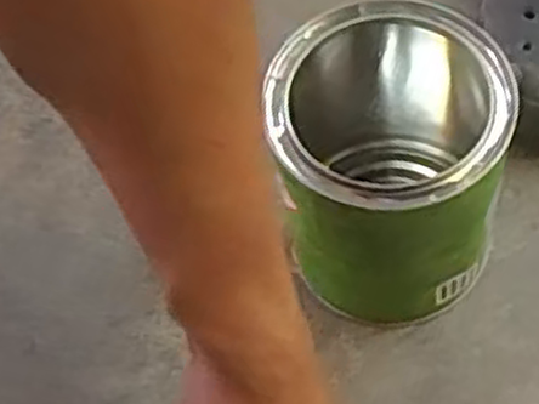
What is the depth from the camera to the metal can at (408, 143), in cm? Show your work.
Edges: (394, 0), (394, 327)
Actual size parallel to the image plane: about 16.2 cm
Size in the image = 327 - 0 = 327 px
Focal length: about 920 px
Depth = focal length * actual size / size in the image = 920 * 16.2 / 327 = 45.6 cm
